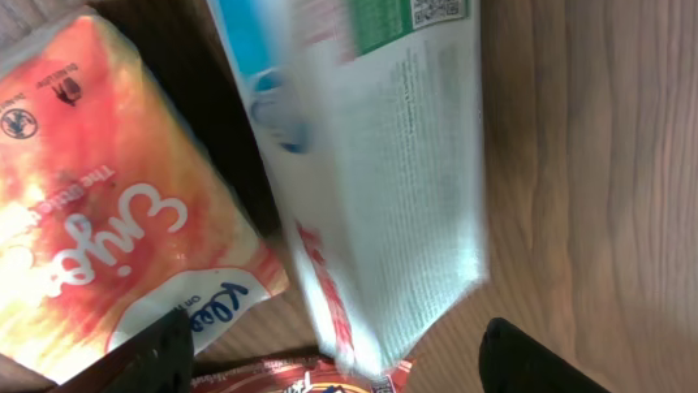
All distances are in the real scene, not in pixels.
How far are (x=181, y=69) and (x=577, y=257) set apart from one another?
189mm

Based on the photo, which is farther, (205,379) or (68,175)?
(205,379)

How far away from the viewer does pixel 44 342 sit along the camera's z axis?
8.3 cm

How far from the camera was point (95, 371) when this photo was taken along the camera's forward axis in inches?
2.58

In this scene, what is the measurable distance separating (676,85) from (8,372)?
249 mm

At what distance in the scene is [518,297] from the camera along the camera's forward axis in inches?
7.69

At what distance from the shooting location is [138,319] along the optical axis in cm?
8.8

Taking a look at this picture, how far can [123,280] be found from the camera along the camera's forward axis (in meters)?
0.083

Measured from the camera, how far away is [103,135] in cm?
7.2

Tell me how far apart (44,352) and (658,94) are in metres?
0.218

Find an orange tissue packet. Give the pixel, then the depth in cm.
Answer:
(73, 204), 7.4 cm

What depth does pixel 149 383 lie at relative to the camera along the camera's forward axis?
75 millimetres

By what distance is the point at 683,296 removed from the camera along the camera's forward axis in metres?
0.279

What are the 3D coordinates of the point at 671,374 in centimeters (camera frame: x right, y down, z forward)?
(25.9, 14.3, 34.5)

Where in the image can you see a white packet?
[365,152]

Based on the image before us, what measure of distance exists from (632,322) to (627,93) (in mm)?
168

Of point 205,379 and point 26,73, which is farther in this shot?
point 205,379

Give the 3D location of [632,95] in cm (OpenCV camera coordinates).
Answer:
(10.9, -3.9, 16.4)

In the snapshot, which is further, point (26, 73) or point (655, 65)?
point (655, 65)
